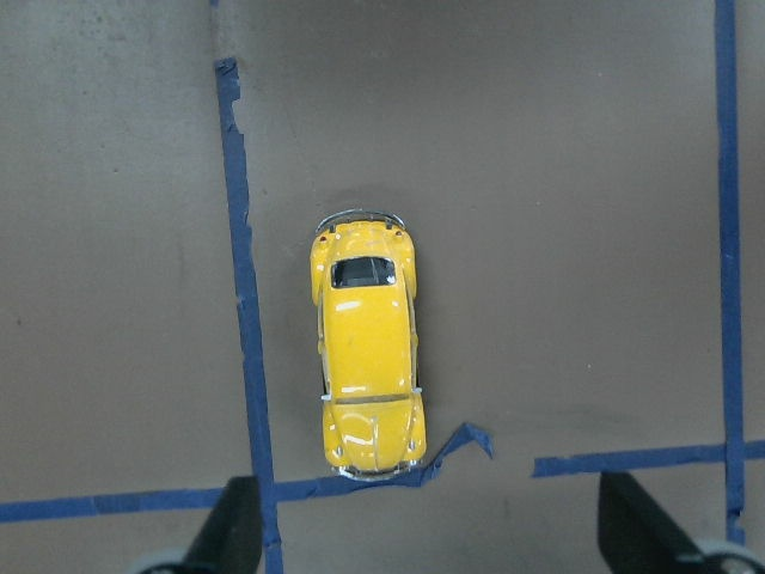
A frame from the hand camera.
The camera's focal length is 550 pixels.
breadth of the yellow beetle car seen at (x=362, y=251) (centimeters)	4.4
